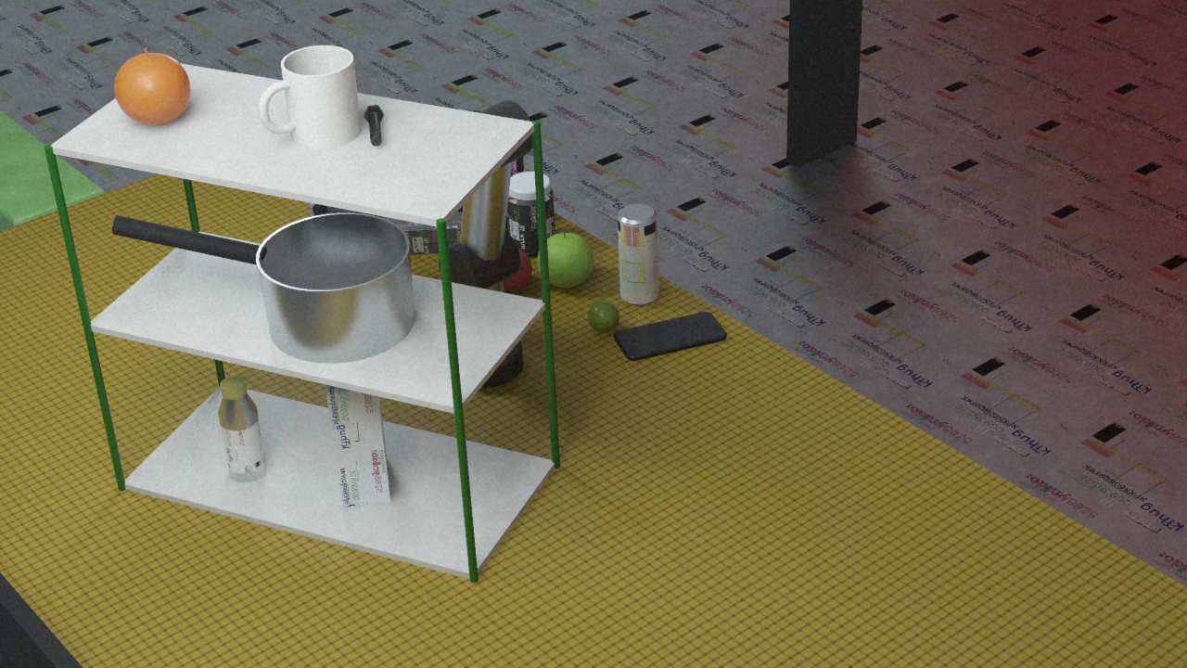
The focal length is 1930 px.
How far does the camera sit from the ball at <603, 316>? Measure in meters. Its depth is about 2.55m.
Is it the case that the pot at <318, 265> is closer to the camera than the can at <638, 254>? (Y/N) Y
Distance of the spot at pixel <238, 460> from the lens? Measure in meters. Roughly 2.30m from the viewpoint.
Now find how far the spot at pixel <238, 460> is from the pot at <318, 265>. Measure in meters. Estimated: 0.26m.
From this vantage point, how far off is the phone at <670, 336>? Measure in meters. The depth is 2.55m.
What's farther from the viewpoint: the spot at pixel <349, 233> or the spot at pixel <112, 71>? I think the spot at pixel <112, 71>.
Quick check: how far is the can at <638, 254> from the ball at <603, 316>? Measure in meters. They're about 0.10m apart.
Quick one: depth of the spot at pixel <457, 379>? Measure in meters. Depth: 2.01m.
